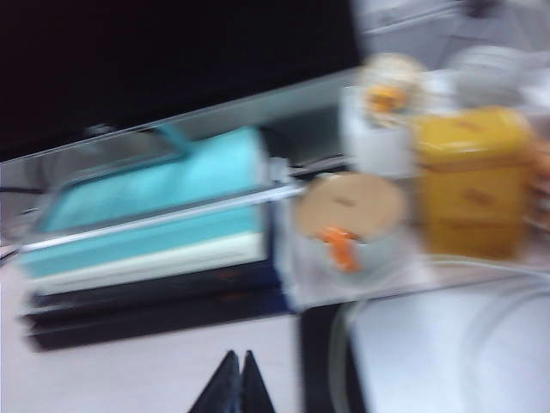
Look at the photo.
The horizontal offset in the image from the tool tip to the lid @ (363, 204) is 8.5 cm right.
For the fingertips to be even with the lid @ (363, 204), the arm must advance 26.4 cm.
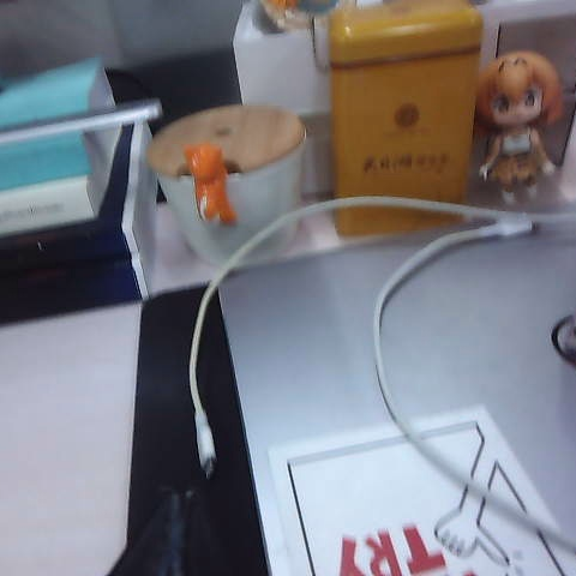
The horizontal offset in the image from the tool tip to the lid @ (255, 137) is 1.5 cm right.
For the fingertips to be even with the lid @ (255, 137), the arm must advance 29.2 cm.
